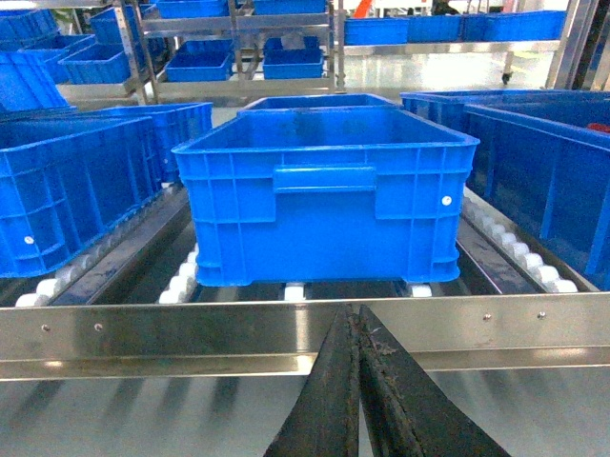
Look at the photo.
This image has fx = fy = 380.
Q1. How far ahead along the tool axis is the blue crate at (346, 194) from the TCP? Use metres.
A1. 0.300 m

